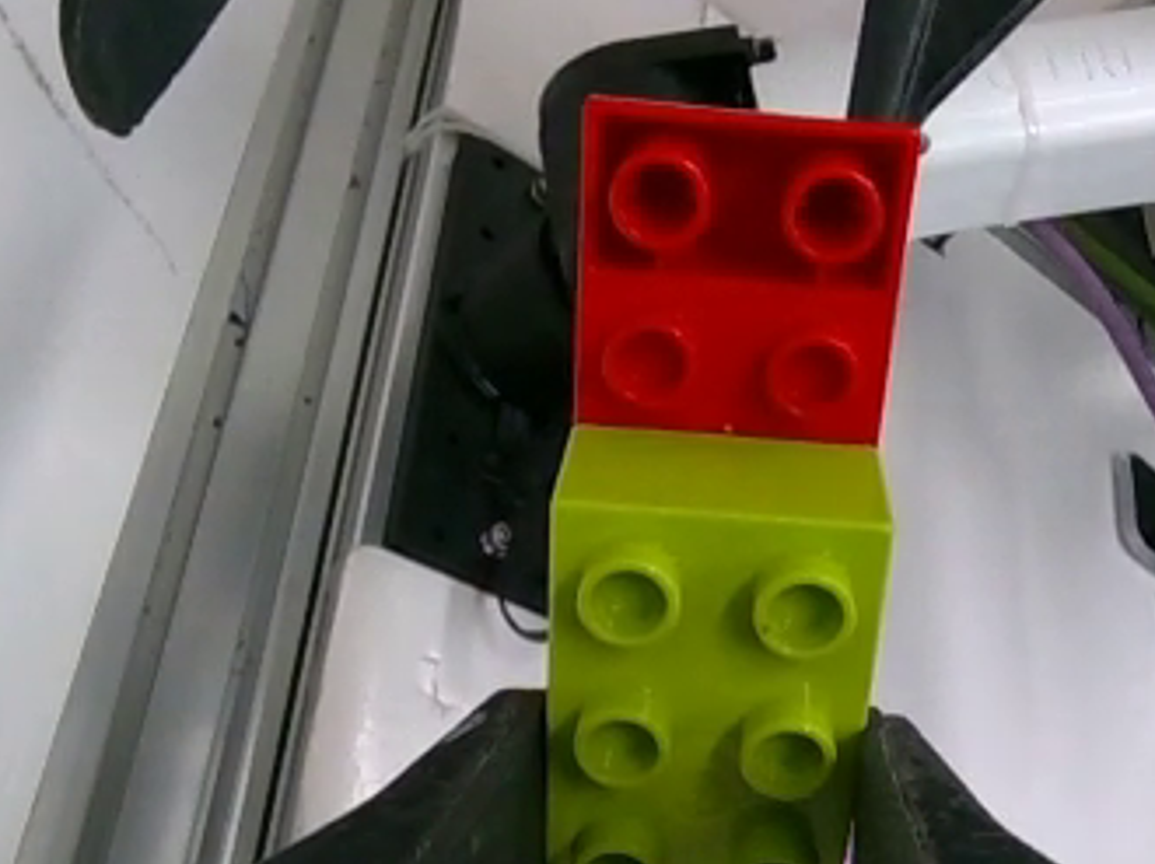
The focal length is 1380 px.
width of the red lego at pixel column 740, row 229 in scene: 1.2 in.
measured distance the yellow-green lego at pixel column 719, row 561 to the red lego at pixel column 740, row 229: 1.3 in.
